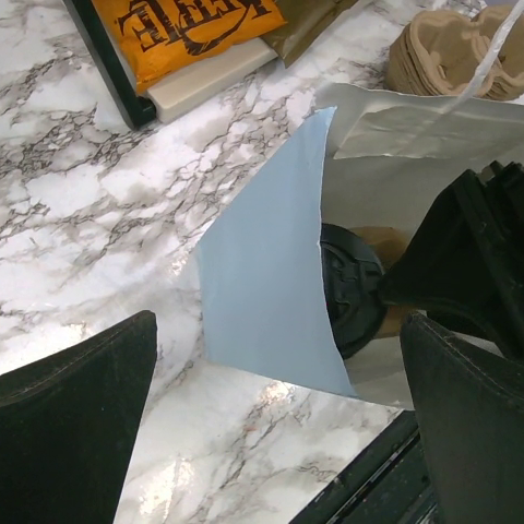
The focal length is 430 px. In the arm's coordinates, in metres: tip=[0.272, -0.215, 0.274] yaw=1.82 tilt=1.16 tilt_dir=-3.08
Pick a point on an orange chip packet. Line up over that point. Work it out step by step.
Orange chip packet: pixel (161, 35)
Going straight down, the gripper lands at: (178, 355)
Offset right in the picture ~ -0.041 m
Offset up in the picture ~ 0.265 m
Picture right, in the arm's axes = (cos(yaw), sin(yaw)) = (cos(1.82), sin(1.82)) = (-0.247, 0.969)
Picture up, in the arm's axes = (-sin(yaw), cos(yaw)) = (-0.969, -0.247)
Move = offset right * picture right + offset up * picture up = -0.041 * (-0.247, 0.969) + 0.265 * (-0.969, -0.247) = (-0.247, -0.105) m
New position = tip + move = (0.272, -0.215) + (-0.247, -0.105) = (0.025, -0.320) m
Length of the move = sqrt((-0.247)**2 + (-0.105)**2) = 0.268 m
Lined up before moving (within 0.02 m)? 0.268 >= 0.02, so no
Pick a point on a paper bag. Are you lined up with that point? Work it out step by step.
Paper bag: pixel (394, 147)
Going straight down, the gripper lands at: (178, 355)
Offset right in the picture ~ 0.077 m
Offset up in the picture ~ 0.099 m
Picture right, in the arm's axes = (cos(yaw), sin(yaw)) = (cos(1.82), sin(1.82)) = (-0.247, 0.969)
Picture up, in the arm's axes = (-sin(yaw), cos(yaw)) = (-0.969, -0.247)
Move = offset right * picture right + offset up * picture up = 0.077 * (-0.247, 0.969) + 0.099 * (-0.969, -0.247) = (-0.115, 0.050) m
New position = tip + move = (0.272, -0.215) + (-0.115, 0.050) = (0.157, -0.165) m
Length of the move = sqrt((-0.115)**2 + 0.050**2) = 0.125 m
Lined up (within 0.02 m)? 0.125 >= 0.02, so no
